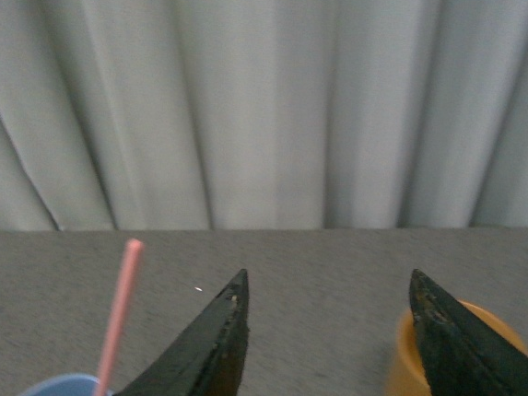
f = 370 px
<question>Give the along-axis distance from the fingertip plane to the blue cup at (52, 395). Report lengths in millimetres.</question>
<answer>About 66 millimetres</answer>
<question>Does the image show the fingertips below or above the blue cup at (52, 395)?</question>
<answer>Above</answer>
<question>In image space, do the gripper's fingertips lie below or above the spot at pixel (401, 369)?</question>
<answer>Above</answer>
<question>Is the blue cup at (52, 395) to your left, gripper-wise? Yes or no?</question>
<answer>Yes</answer>
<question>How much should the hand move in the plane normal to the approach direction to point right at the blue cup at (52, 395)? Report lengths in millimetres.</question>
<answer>Left 168 millimetres, down 165 millimetres</answer>
